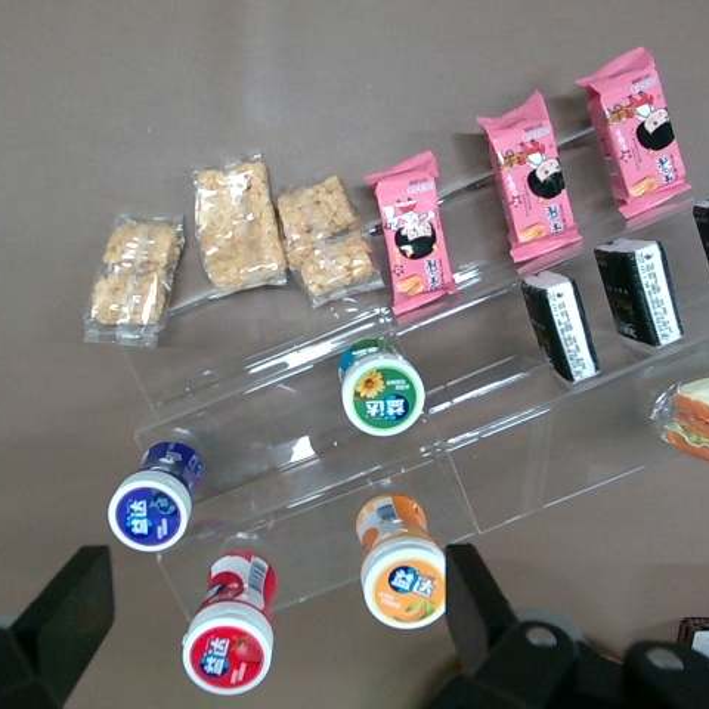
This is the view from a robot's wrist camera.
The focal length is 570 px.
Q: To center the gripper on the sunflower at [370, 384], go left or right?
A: Right
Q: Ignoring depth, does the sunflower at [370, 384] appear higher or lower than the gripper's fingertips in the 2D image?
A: Higher
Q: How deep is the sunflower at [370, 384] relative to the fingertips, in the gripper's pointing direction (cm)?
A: Around 23 cm
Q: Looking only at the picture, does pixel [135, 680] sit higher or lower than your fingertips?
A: Lower
